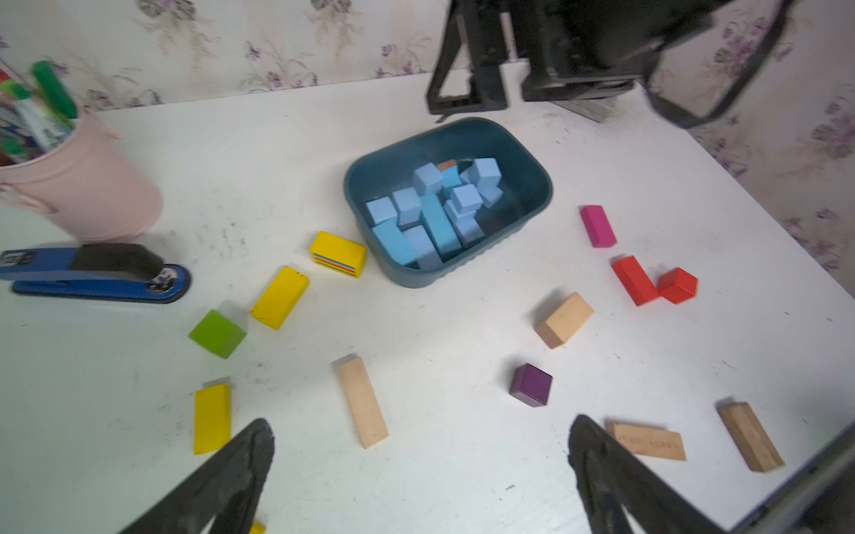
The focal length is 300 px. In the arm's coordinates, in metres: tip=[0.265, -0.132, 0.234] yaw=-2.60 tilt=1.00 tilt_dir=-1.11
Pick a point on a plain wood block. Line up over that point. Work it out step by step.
Plain wood block: pixel (363, 401)
Spot straight below the gripper: (394, 442)
Error right in the picture: about -0.032 m
Error up in the picture: about 0.032 m
Picture right, in the arm's axes = (cos(yaw), sin(yaw)) = (cos(-2.60), sin(-2.60)) = (-0.857, -0.516)
Picture up, in the arm's axes = (-sin(yaw), cos(yaw)) = (0.516, -0.857)
Move = error right * picture right + error up * picture up = -0.032 * (-0.857, -0.516) + 0.032 * (0.516, -0.857) = (0.044, -0.011) m
Target = tip + move = (0.265, -0.132) + (0.044, -0.011) = (0.309, -0.143) m
Distance to move = sqrt(0.044^2 + (-0.011)^2) = 0.045 m
Lined up before moving (within 0.02 m)? 0.045 >= 0.02, so no
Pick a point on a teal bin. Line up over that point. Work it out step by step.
Teal bin: pixel (531, 167)
Spot straight below the gripper: (394, 442)
Error right in the picture: about 0.167 m
Error up in the picture: about 0.300 m
Picture right, in the arm's axes = (cos(yaw), sin(yaw)) = (cos(-2.60), sin(-2.60)) = (-0.857, -0.516)
Picture up, in the arm's axes = (-sin(yaw), cos(yaw)) = (0.516, -0.857)
Move = error right * picture right + error up * picture up = 0.167 * (-0.857, -0.516) + 0.300 * (0.516, -0.857) = (0.012, -0.343) m
Target = tip + move = (0.265, -0.132) + (0.012, -0.343) = (0.277, -0.475) m
Distance to move = sqrt(0.012^2 + (-0.343)^2) = 0.343 m
Lined up before moving (within 0.02 m)? 0.343 >= 0.02, so no
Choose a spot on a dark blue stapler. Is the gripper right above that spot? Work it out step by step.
Dark blue stapler: pixel (91, 275)
Spot straight below the gripper: (394, 442)
Error right in the picture: about -0.288 m
Error up in the picture: about 0.125 m
Picture right, in the arm's axes = (cos(yaw), sin(yaw)) = (cos(-2.60), sin(-2.60)) = (-0.857, -0.516)
Picture up, in the arm's axes = (-sin(yaw), cos(yaw)) = (0.516, -0.857)
Move = error right * picture right + error up * picture up = -0.288 * (-0.857, -0.516) + 0.125 * (0.516, -0.857) = (0.311, 0.041) m
Target = tip + move = (0.265, -0.132) + (0.311, 0.041) = (0.576, -0.091) m
Distance to move = sqrt(0.311^2 + 0.041^2) = 0.314 m
Lined up (within 0.02 m)? 0.314 >= 0.02, so no
